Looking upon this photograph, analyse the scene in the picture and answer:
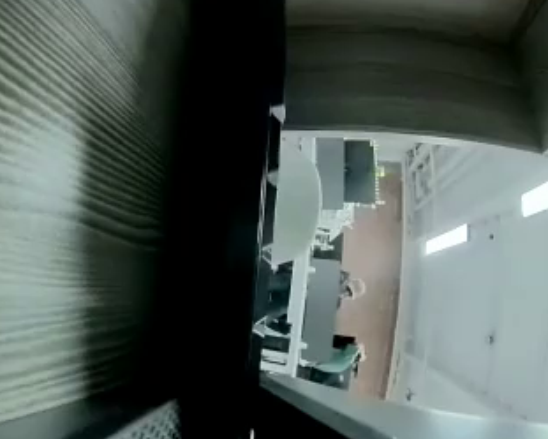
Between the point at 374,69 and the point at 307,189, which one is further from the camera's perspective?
the point at 307,189

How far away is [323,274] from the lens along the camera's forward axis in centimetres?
198.7

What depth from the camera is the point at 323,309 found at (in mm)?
1911

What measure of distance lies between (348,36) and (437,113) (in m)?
0.127

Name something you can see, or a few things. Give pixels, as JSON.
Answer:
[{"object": "keyboard", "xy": [222, 214]}]

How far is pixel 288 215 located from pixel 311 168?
5.12 inches

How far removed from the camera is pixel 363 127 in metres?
0.253

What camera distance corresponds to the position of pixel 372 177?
221.7 centimetres

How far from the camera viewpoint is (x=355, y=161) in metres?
2.270

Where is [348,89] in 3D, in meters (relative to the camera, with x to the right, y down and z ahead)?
(0.078, -0.133, 0.264)

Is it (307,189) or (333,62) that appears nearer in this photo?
(333,62)

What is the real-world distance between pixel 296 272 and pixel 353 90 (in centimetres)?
183.7

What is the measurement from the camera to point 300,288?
1976mm

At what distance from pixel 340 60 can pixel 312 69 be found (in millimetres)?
31

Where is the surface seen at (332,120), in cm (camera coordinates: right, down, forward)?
(5.8, -9.7, 26.0)

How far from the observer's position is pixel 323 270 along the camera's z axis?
1.994m

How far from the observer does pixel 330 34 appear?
276 mm
